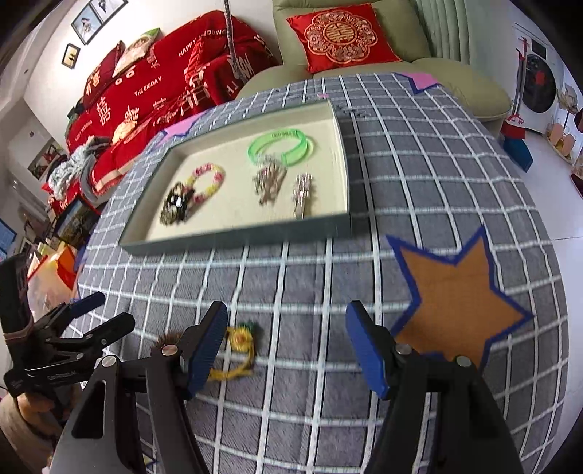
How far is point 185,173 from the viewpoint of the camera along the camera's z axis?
323 mm

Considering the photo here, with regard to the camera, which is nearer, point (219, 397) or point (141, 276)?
point (219, 397)

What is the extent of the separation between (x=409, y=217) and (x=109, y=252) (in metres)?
0.438

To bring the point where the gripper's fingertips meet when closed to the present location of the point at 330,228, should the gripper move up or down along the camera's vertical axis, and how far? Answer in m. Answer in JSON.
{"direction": "up", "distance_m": 0.053}

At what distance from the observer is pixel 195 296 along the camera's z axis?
7.92 inches

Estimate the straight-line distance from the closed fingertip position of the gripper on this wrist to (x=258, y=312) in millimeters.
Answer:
54

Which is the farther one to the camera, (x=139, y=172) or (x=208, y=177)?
(x=139, y=172)

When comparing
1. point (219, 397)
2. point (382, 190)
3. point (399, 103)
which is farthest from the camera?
point (399, 103)

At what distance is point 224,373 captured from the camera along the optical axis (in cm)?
15.7

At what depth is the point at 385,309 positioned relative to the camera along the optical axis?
0.485 feet

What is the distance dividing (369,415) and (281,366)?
0.075 m

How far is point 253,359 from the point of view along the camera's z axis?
0.518 ft

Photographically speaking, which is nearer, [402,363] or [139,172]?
[402,363]

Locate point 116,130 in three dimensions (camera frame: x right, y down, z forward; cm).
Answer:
(-139.5, -97.8, 125.0)

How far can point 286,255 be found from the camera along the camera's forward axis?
0.195 m

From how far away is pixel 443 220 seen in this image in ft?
0.538

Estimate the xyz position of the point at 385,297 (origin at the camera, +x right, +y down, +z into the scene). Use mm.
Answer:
(74, 36, 152)

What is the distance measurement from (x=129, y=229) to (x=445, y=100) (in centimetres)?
54.5

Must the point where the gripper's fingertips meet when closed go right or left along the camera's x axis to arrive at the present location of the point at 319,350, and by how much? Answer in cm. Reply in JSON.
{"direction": "right", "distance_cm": 2.3}

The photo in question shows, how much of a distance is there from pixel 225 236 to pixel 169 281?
0.093 meters

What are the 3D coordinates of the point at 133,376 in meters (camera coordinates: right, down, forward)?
(-0.057, 0.048, 0.060)

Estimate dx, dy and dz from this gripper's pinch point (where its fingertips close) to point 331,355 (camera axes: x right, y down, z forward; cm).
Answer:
(3.1, 3.9, 1.5)

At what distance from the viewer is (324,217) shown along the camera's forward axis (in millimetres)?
160

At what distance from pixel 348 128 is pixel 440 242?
0.193 metres

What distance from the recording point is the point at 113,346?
0.671 feet

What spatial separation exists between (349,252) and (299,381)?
0.108 m

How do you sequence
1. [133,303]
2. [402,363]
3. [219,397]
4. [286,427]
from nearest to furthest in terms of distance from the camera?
[402,363]
[286,427]
[219,397]
[133,303]
